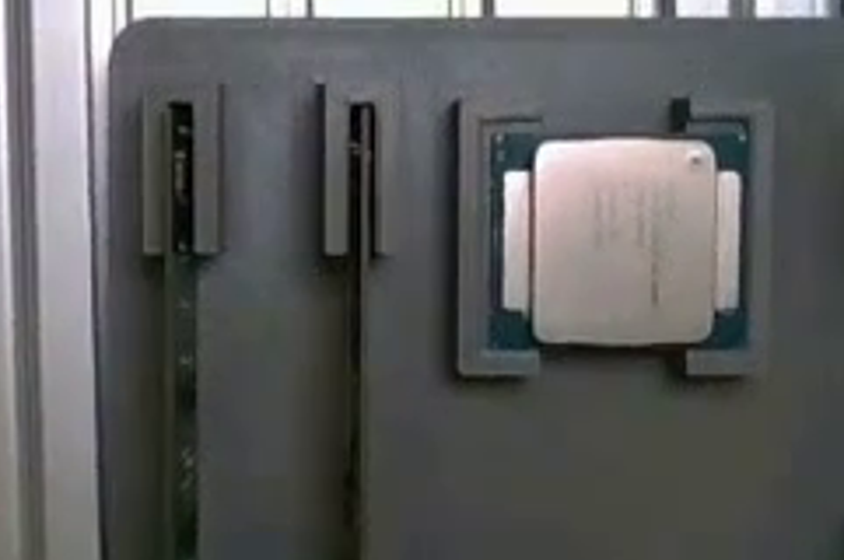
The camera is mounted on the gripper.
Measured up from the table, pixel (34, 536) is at 0 mm.
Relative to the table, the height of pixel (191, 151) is 27 mm.
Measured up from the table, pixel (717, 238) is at 21 mm.
